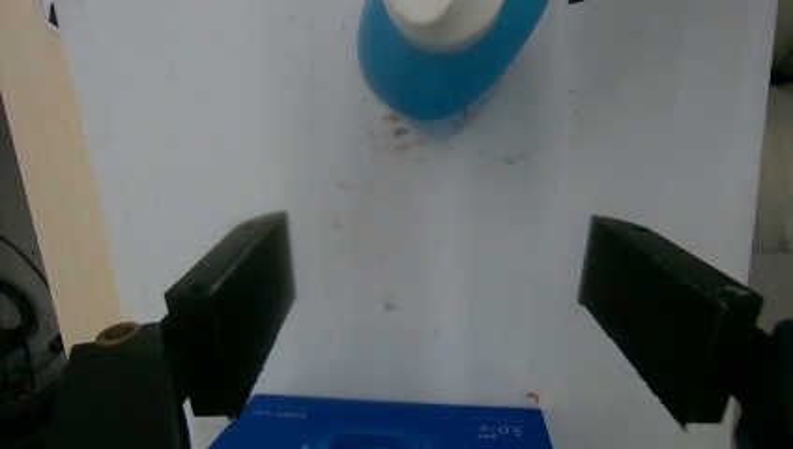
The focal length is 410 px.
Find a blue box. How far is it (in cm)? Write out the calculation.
Position in the image: (285, 421)
Opposite edges: (236, 421), (543, 421)
Size in pixels = 543 - 236 = 307 px
Physical size ≈ 23.8 cm
Distance from the camera = focal length × physical size / size in pixels = 410 × 23.8 / 307 = 31.8 cm
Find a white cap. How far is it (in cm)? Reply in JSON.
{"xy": [442, 23], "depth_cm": 9.7}
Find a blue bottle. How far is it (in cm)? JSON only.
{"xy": [432, 70], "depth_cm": 12.2}
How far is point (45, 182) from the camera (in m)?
0.37
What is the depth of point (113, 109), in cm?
32.4
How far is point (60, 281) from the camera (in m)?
0.39
